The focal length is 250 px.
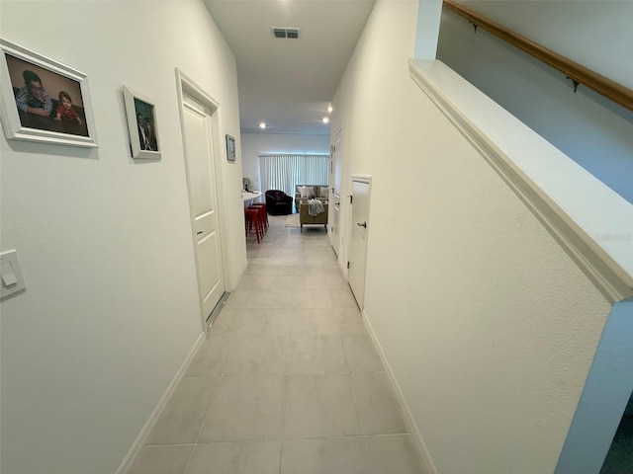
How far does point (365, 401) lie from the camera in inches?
59.6

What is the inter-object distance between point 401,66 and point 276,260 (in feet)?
9.95

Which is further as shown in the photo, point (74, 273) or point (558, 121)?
point (558, 121)

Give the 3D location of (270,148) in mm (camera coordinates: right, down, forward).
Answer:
(-1623, -3124, 8672)

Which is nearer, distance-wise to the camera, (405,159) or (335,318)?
(405,159)

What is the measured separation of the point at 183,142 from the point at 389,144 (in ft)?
4.59

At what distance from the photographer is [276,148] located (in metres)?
8.68

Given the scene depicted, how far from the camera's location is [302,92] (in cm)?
414

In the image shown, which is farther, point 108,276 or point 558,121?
point 558,121

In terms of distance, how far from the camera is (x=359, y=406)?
1480 mm

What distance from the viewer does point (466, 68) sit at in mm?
2029

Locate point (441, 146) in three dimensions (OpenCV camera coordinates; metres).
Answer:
(0.52, -0.38, 1.03)

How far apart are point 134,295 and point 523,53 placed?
2849 mm

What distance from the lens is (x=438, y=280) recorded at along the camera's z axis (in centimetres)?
107

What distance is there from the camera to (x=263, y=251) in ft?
14.2

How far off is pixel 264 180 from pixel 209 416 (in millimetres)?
8218

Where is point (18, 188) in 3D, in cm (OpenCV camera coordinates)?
(-87, -14, 71)

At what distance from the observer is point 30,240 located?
0.75 meters

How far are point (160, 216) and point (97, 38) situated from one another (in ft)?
2.63

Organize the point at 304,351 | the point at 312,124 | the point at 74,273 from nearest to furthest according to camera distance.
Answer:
the point at 74,273 < the point at 304,351 < the point at 312,124

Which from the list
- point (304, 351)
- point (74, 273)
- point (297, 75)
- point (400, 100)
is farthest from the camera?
point (297, 75)

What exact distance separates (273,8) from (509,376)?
9.13ft

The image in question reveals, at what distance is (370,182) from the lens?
205 centimetres
